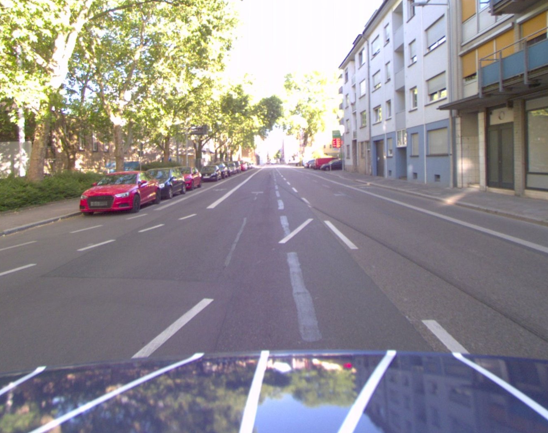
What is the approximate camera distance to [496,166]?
571 inches

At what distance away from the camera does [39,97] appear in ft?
41.3

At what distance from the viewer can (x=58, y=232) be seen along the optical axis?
10220mm

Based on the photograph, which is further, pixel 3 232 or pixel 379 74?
pixel 379 74

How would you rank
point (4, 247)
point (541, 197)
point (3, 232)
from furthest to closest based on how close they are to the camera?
point (541, 197), point (3, 232), point (4, 247)

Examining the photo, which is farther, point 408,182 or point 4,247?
point 408,182

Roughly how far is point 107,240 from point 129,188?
428cm

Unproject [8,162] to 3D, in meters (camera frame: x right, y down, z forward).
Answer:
(-26.22, -5.40, 35.95)

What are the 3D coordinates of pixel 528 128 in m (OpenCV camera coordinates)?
(8.65, -3.03, 12.57)

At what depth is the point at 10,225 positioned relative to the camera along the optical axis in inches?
423

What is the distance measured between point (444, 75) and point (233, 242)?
15.7 meters

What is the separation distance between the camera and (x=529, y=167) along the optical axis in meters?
12.8

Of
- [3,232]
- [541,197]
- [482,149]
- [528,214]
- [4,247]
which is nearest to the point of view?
[4,247]

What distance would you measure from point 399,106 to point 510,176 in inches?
514

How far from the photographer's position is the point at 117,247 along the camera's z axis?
26.0 feet

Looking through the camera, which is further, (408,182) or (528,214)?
(408,182)

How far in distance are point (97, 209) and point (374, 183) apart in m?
17.1

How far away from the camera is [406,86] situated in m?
22.9

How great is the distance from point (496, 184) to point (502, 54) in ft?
17.5

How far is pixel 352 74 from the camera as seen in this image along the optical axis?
3832cm

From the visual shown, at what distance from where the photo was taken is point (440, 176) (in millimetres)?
19523

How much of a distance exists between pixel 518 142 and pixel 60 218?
51.7 ft

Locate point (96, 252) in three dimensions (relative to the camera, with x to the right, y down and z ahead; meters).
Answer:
(-3.56, 0.68, 7.57)
